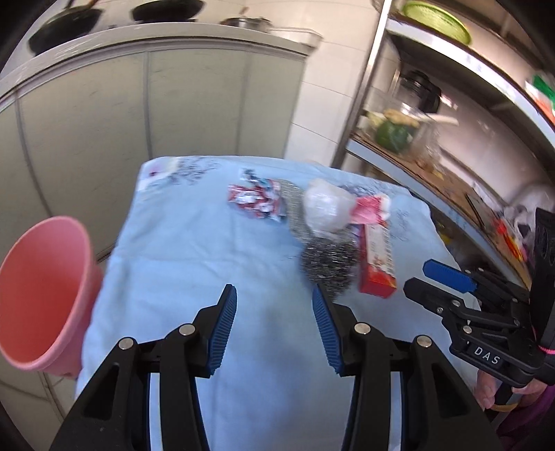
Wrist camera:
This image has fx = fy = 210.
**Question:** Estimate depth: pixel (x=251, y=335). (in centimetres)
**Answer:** approximately 17 centimeters

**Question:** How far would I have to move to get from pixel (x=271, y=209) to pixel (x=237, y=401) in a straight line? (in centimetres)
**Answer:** approximately 21 centimeters

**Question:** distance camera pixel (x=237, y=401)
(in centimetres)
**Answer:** approximately 13 centimeters

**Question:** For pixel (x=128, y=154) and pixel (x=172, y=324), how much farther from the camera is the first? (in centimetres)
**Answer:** approximately 35 centimeters

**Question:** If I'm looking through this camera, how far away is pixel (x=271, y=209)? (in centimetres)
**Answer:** approximately 26 centimeters

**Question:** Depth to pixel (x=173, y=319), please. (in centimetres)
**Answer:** approximately 17 centimeters

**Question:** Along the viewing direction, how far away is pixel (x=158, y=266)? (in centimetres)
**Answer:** approximately 20 centimeters

